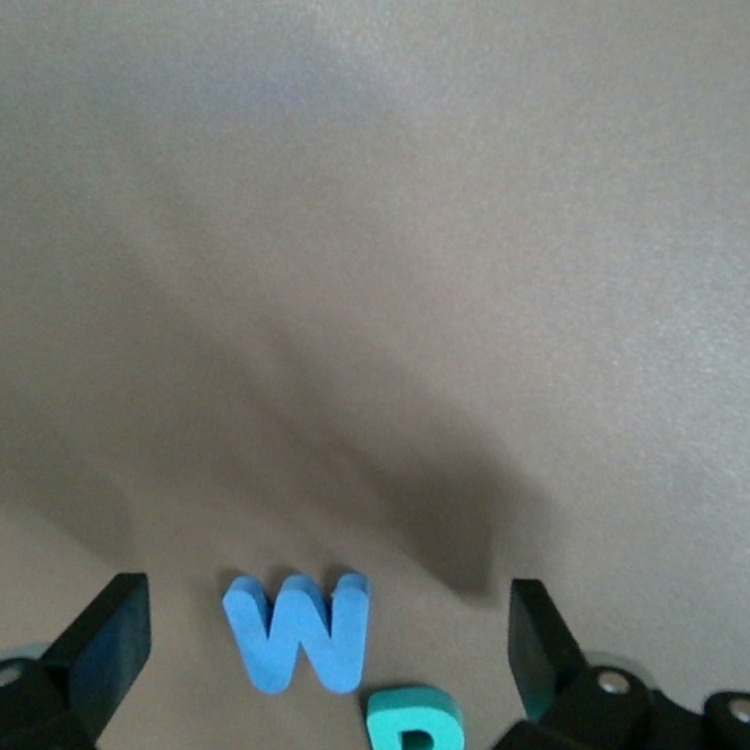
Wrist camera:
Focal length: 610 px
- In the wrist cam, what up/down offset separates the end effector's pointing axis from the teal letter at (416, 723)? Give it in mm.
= down 28
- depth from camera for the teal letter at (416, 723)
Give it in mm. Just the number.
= 160
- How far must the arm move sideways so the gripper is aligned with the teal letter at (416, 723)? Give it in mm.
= right 23
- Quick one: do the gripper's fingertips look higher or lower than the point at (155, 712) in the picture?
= higher
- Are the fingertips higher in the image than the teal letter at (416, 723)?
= yes
